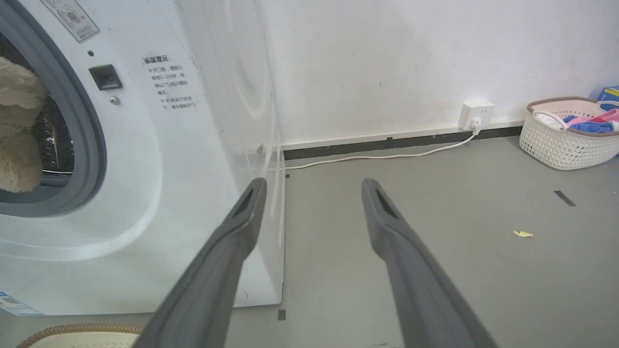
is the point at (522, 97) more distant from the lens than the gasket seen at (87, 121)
yes
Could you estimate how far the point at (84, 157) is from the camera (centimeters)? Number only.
26.4
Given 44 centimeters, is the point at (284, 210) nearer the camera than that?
no
